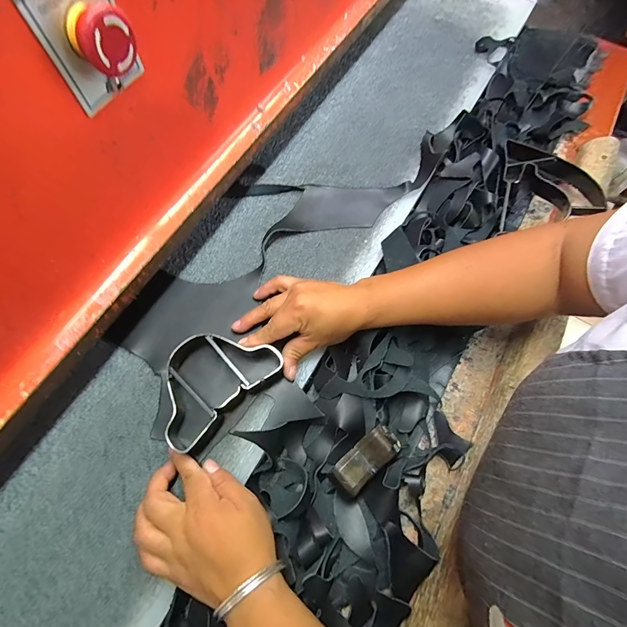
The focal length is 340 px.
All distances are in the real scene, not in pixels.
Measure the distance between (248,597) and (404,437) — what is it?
20.0 cm

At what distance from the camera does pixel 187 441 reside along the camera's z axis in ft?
1.149

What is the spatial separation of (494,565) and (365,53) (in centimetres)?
70.4

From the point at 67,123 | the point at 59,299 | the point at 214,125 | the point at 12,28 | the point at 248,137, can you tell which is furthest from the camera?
the point at 248,137

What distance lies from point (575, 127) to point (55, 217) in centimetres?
72.9

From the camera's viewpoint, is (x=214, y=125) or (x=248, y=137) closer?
(x=214, y=125)

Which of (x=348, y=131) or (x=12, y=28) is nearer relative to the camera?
(x=12, y=28)

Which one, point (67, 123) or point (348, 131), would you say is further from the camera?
point (348, 131)

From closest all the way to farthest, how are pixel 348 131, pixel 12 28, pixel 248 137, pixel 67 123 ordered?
pixel 12 28 < pixel 67 123 < pixel 248 137 < pixel 348 131

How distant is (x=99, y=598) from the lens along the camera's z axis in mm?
299

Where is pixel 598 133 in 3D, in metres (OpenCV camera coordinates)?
(0.472, -0.297, 0.557)

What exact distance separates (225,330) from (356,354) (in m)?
0.159

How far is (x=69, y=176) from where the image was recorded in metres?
0.261

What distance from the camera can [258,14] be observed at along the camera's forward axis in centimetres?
34.1

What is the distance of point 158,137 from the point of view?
12.45 inches

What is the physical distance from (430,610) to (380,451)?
0.136 metres

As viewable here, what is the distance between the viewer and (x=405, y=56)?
1.902 ft

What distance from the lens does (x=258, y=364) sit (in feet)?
1.279

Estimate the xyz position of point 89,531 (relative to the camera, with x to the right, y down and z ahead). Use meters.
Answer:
(-0.210, 0.205, 0.317)

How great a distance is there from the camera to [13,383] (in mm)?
296

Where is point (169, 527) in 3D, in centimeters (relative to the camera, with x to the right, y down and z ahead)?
(-12.5, 18.6, 29.2)

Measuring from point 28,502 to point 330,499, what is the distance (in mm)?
293

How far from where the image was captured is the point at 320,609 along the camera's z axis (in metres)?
0.309
